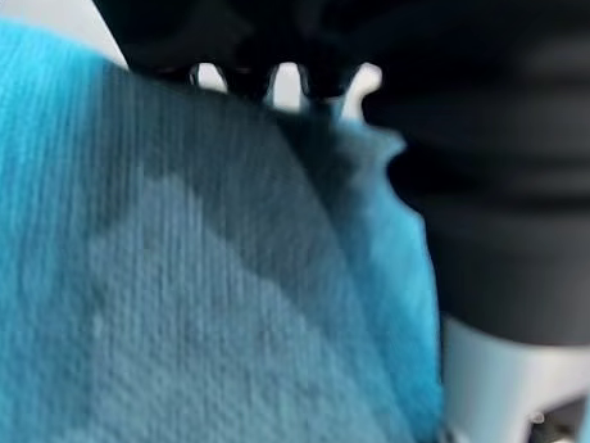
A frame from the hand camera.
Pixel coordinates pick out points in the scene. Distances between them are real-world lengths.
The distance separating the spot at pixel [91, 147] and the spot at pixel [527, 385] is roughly 0.107m.
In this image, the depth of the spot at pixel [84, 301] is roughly 0.086m.
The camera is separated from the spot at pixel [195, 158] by 0.110m.
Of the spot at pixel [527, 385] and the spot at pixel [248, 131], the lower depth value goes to the spot at pixel [527, 385].
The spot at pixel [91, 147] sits 0.105m from the camera.
